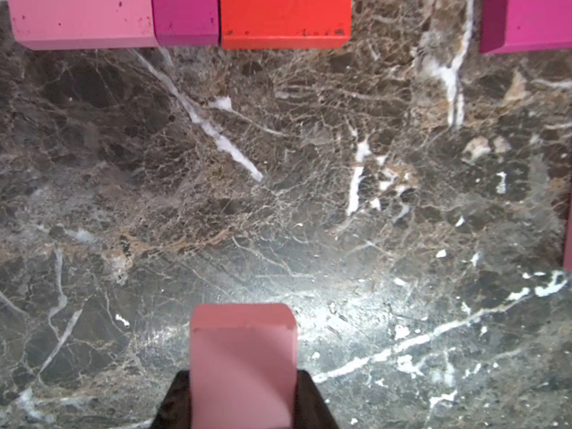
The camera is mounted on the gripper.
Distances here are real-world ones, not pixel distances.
| the spot at pixel (56, 404) ↔ the spot at pixel (432, 158) distance | 0.26 meters |
| camera depth of the spot at pixel (432, 158) | 0.19 meters |
| the spot at pixel (409, 113) or the spot at pixel (195, 354) farther away | the spot at pixel (409, 113) |
| sensor-to-spot at pixel (56, 404) distance | 0.16 meters |
| the spot at pixel (259, 108) distance to camera | 0.16 meters |
| the spot at pixel (414, 195) camera depth | 0.19 meters |
| the spot at pixel (137, 425) distance from lens | 0.18 meters |
